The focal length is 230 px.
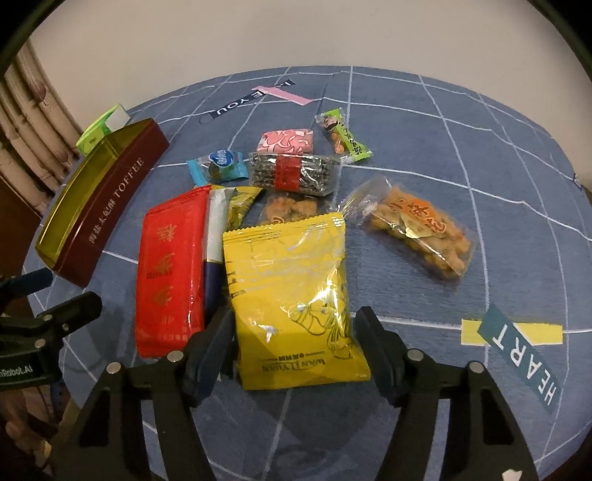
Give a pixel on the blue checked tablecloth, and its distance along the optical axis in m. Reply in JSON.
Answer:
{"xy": [426, 130], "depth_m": 0.199}

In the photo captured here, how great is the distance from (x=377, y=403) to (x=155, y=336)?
0.135 meters

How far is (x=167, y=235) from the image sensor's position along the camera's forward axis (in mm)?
125

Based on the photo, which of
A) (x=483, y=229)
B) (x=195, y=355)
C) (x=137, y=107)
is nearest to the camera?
(x=195, y=355)

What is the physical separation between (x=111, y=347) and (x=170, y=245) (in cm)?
12.5

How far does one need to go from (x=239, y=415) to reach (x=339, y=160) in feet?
0.693

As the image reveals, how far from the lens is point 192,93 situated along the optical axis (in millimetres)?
358

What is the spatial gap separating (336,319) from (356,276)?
4.3 cm

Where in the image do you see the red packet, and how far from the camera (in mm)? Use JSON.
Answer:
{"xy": [170, 270], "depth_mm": 117}

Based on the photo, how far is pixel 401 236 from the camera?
0.135 metres

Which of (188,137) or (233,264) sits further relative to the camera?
(188,137)

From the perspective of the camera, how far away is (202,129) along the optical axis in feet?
0.860

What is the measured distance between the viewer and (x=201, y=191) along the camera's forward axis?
13.4 centimetres

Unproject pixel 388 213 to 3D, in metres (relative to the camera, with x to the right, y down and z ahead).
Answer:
(0.061, -0.025, 0.139)

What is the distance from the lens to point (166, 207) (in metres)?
0.136

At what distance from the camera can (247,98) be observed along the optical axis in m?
0.284

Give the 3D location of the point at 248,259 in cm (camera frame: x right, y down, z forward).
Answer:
(-2.6, 0.4, 12.4)

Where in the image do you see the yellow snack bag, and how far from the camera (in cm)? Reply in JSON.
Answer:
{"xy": [296, 296], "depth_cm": 11.1}

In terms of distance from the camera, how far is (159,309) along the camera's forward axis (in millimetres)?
112

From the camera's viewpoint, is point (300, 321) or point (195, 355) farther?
point (300, 321)
